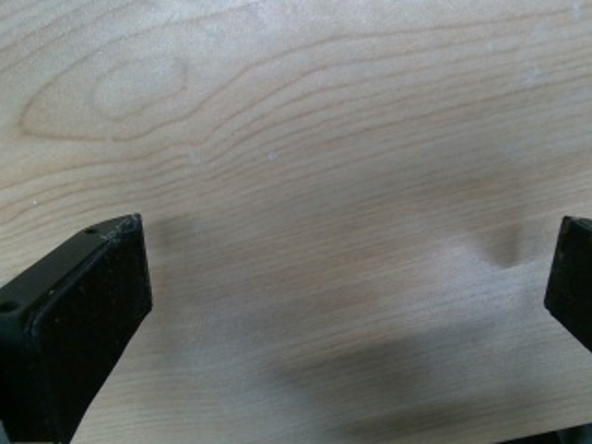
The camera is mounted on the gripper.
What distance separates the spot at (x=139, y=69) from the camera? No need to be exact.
~0.10m.
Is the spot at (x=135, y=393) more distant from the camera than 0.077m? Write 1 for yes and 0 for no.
1
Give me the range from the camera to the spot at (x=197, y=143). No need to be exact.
~0.10m.
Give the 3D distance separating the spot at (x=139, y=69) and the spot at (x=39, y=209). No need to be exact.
~0.05m.
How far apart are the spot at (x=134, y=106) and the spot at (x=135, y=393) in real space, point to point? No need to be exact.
~0.08m.
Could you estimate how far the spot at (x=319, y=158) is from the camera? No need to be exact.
~0.10m.
